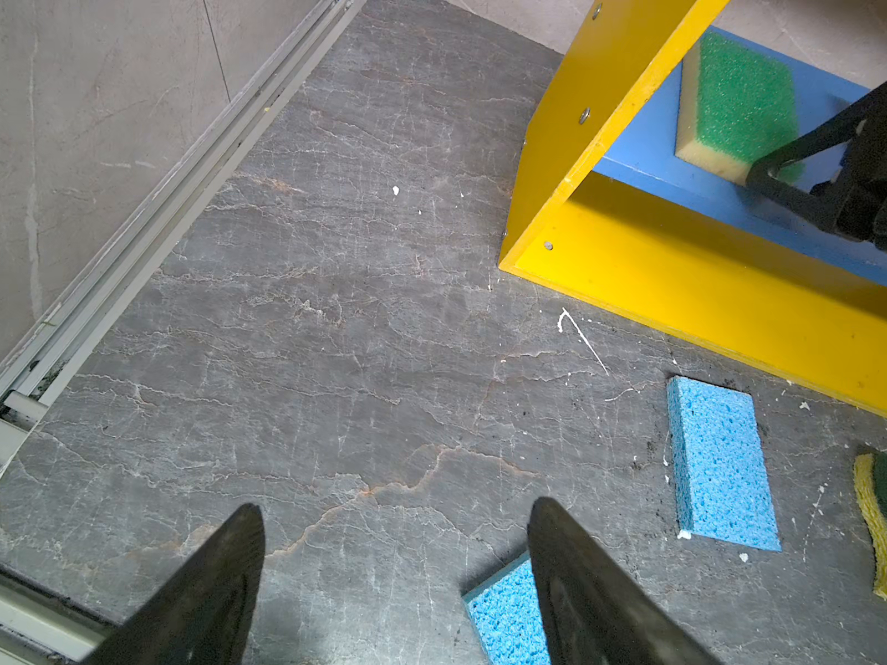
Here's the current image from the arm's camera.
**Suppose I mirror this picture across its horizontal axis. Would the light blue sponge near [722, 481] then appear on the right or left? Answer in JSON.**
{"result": "right"}

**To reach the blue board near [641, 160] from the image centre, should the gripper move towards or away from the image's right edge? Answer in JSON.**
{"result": "towards"}

